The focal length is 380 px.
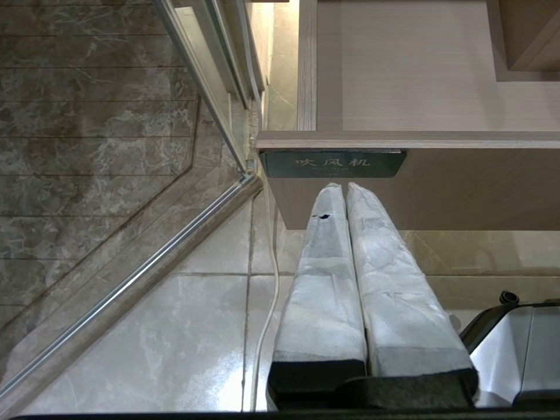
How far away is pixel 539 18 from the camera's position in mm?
373

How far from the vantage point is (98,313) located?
612 millimetres

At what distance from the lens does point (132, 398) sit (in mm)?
592

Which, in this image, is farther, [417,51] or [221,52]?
[221,52]

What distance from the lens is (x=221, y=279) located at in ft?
2.087

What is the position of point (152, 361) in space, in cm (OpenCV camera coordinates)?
(-19.9, 23.7, 60.6)

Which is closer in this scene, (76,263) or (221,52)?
(221,52)

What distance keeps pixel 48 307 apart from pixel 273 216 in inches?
15.34

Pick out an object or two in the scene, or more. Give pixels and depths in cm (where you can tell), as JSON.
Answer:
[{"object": "metal rail", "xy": [114, 293], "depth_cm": 62.4}, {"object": "white cord", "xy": [276, 286]}, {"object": "dark label", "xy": [332, 164], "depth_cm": 24.8}]

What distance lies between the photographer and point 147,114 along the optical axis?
0.716m

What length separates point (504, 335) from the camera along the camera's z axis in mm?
370

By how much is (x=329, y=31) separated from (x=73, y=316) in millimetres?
572

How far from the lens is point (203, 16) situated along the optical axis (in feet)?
1.513

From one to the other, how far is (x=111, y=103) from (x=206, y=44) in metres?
0.312

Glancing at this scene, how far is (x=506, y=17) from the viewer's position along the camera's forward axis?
1.434ft

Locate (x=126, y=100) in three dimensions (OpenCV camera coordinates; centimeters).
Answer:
(-28.3, -20.5, 72.7)

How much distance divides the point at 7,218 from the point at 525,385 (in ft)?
2.596

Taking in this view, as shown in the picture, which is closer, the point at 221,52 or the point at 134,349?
the point at 221,52
